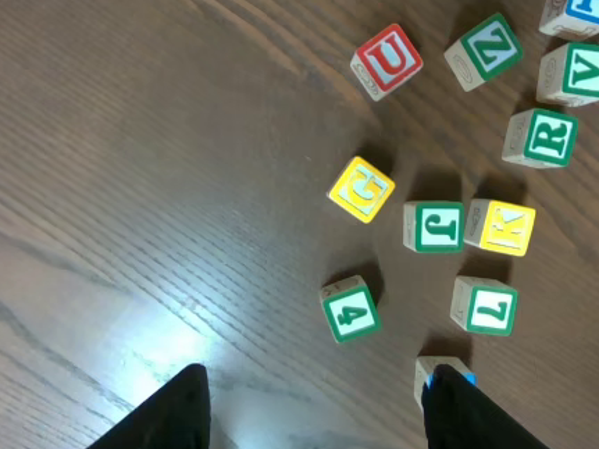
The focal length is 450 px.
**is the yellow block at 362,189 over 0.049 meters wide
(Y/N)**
N.

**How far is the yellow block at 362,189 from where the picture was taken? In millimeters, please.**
268 millimeters.

